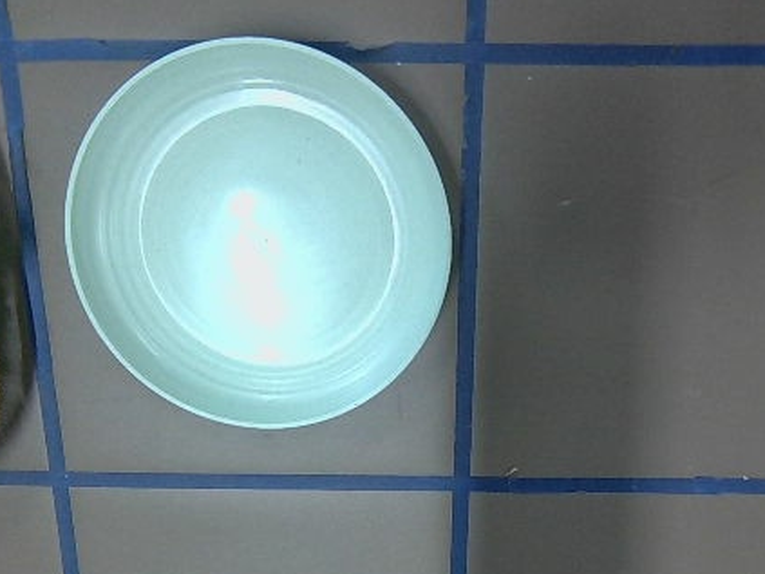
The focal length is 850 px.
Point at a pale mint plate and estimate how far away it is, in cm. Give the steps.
Position in the image: (261, 234)
Endpoints: (258, 38), (258, 426)
Size in the image = 426 - 38 = 388 px
Real size ≈ 19.7 cm
Depth = focal length × real size / size in the image = 850 × 19.7 / 388 = 43.2 cm
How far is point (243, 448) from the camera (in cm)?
49.6
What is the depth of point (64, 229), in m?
0.457
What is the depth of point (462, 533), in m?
0.512
